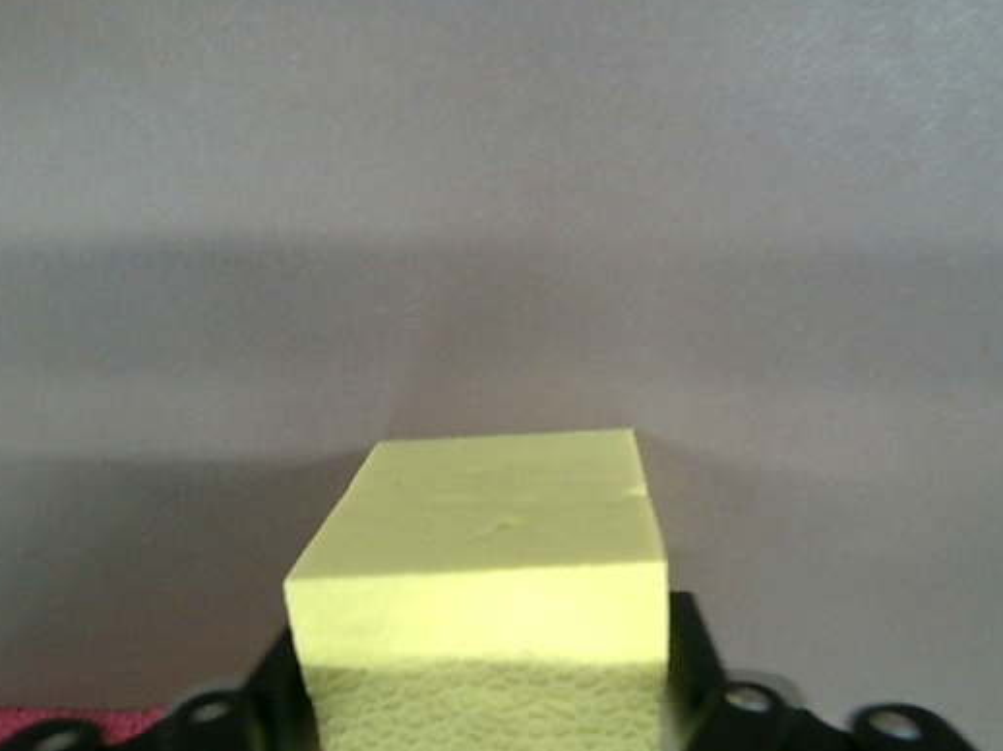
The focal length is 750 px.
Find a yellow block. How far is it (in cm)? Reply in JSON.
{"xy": [477, 599], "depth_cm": 11.5}
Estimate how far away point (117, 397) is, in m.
0.176
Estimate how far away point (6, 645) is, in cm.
19.4
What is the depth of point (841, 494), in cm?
17.7
